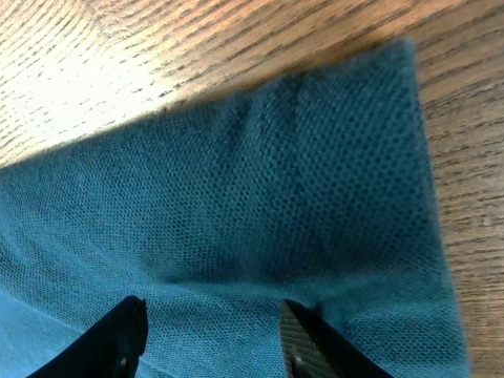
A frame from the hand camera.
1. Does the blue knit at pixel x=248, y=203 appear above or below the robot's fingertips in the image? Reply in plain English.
In the image, the blue knit at pixel x=248, y=203 is above the robot's fingertips.
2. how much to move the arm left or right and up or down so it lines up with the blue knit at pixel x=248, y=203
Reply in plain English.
0.009 m right and 0.032 m up, roughly.
